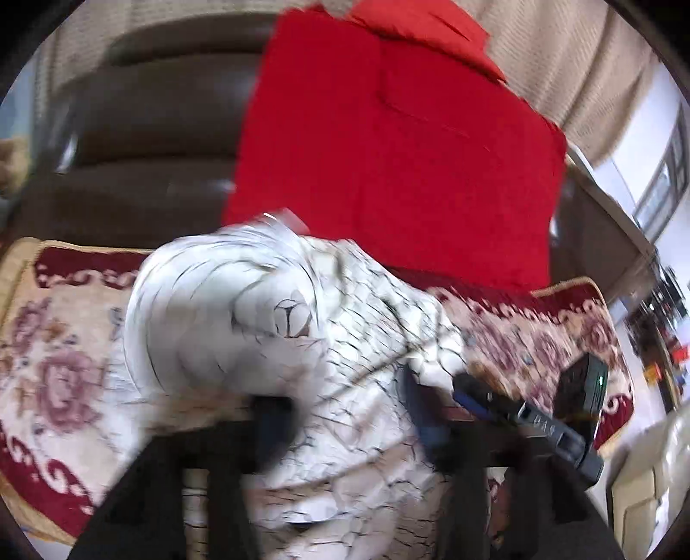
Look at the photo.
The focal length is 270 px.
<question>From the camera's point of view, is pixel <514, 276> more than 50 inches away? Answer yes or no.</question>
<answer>No.</answer>
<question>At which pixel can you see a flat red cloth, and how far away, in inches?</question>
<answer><388, 163>, 17.7 inches</answer>
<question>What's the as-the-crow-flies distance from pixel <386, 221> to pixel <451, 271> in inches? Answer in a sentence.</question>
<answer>My estimate is 7.5 inches.</answer>
